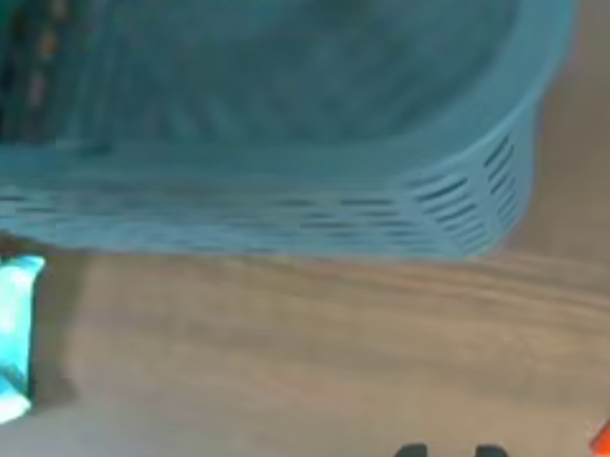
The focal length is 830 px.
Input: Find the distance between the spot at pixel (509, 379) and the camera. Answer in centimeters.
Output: In this image, the depth of the spot at pixel (509, 379) is roughly 50.0 centimeters.
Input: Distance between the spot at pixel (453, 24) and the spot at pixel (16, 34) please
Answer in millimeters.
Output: A string stretched from the spot at pixel (453, 24) to the spot at pixel (16, 34) would measure 302 millimeters.
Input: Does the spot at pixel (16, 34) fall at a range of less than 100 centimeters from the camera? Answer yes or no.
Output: Yes.
